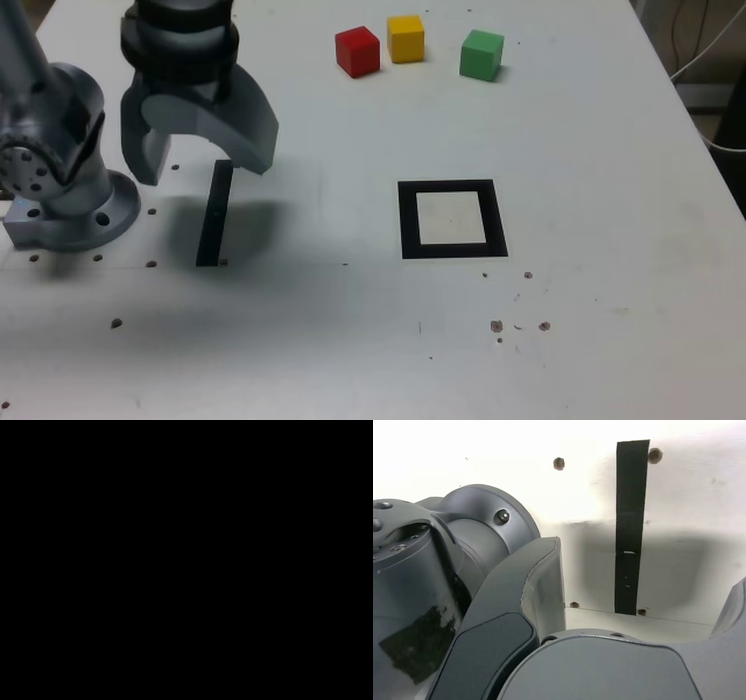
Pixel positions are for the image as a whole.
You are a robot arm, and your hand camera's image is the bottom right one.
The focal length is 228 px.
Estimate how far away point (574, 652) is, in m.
0.059
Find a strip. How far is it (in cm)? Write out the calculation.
Position in the image: (630, 525)
Endpoints: (616, 525), (642, 527)
Apparent size = sqrt((642 - 616)**2 + (527 - 525)**2) = 26 px
Real size ~ 1.9 cm
Depth = focal length * real size / apparent size = 228 * 1.9 / 26 = 16.7 cm
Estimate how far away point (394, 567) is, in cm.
10.2
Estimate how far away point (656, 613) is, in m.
0.209
